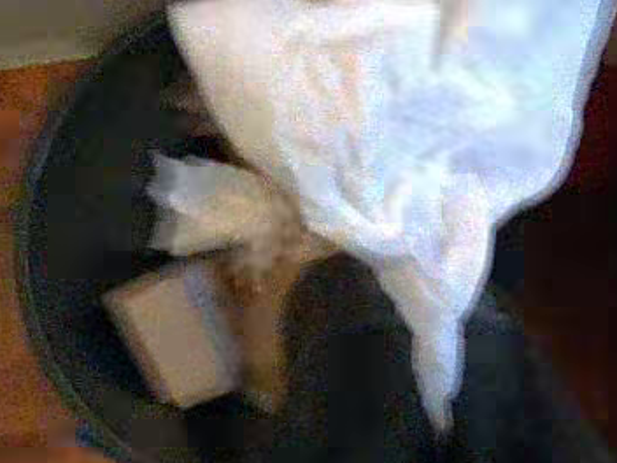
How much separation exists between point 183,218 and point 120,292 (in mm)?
90

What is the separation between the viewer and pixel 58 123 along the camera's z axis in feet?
1.320

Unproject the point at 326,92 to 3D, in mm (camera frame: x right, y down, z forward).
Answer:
(2, -14, 70)

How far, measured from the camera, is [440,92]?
0.073 m

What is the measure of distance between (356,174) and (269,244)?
0.470m

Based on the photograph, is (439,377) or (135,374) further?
(135,374)

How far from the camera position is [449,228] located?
0.231 feet

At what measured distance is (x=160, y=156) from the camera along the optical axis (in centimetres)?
51.1

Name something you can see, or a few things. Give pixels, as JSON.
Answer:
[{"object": "crumpled white tissue", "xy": [402, 93]}]

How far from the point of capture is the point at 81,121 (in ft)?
1.380

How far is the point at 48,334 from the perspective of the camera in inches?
15.63

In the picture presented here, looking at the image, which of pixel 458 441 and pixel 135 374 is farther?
pixel 135 374

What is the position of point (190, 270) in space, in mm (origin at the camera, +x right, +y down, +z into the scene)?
(-78, 27, 487)

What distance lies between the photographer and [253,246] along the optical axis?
542 mm

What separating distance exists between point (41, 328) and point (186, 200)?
18.1 centimetres

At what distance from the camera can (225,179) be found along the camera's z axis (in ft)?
1.843

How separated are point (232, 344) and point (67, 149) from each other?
160 millimetres
